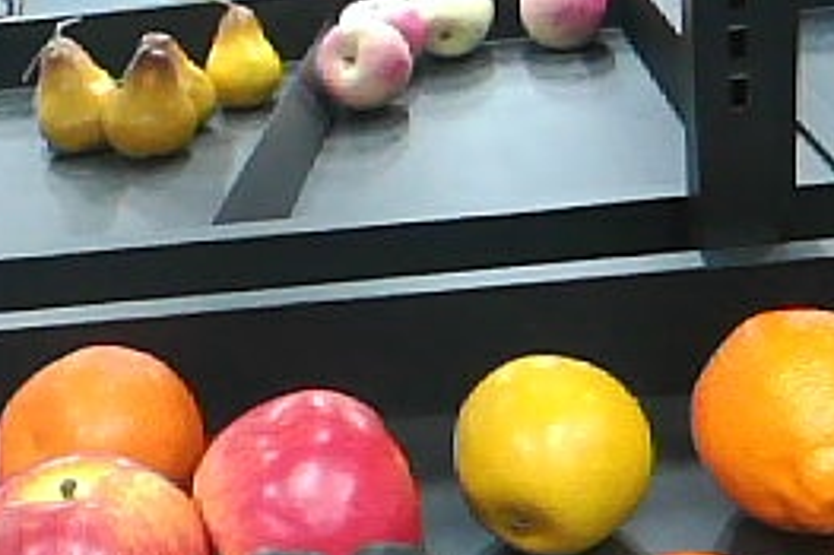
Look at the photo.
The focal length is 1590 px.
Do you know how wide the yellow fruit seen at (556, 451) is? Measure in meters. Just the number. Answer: 0.081
